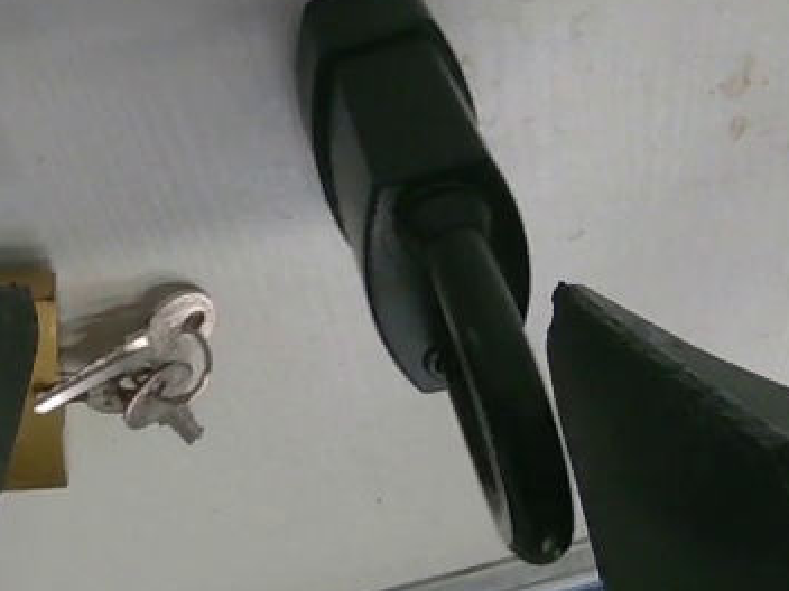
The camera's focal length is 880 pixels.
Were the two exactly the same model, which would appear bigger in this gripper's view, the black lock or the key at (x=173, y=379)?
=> The black lock
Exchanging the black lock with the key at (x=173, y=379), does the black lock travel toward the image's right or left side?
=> Left
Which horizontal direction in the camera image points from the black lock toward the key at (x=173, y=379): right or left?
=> Left
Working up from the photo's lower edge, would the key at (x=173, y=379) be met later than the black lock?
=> No
